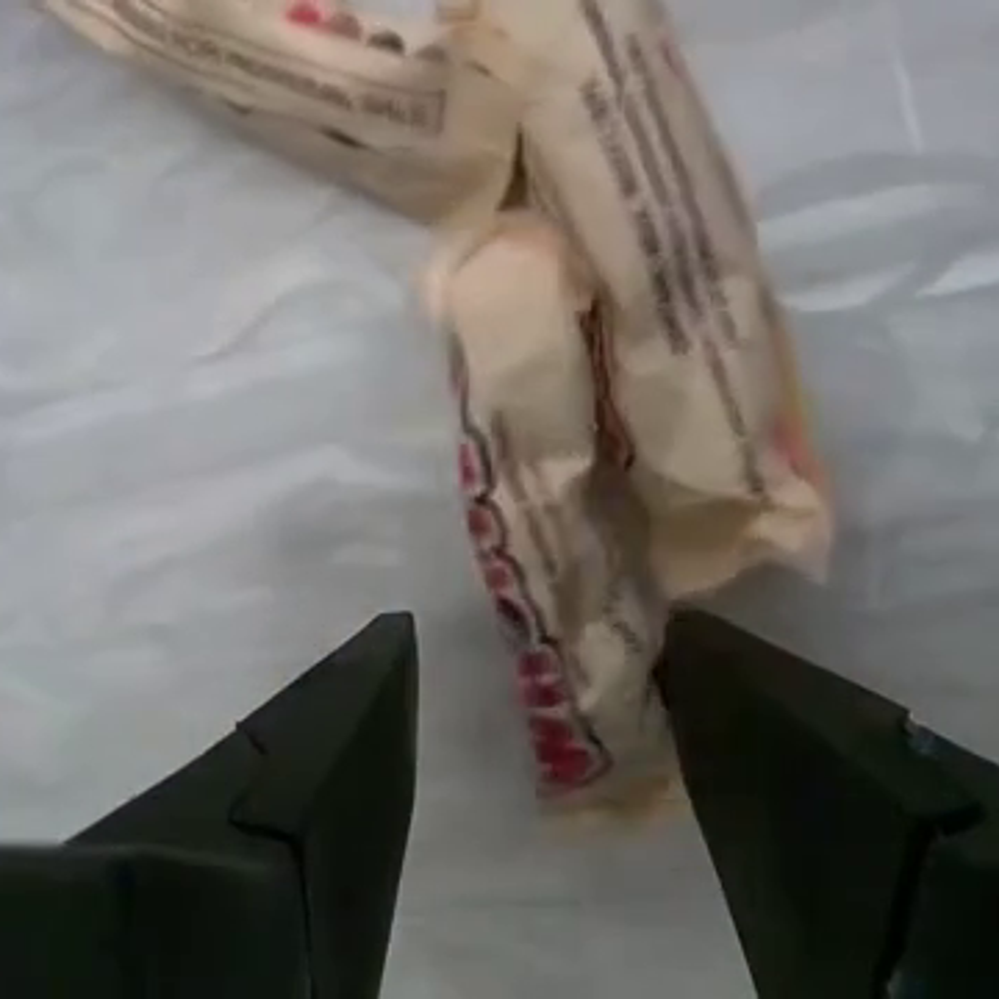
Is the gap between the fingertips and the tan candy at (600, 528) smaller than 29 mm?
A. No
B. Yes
B
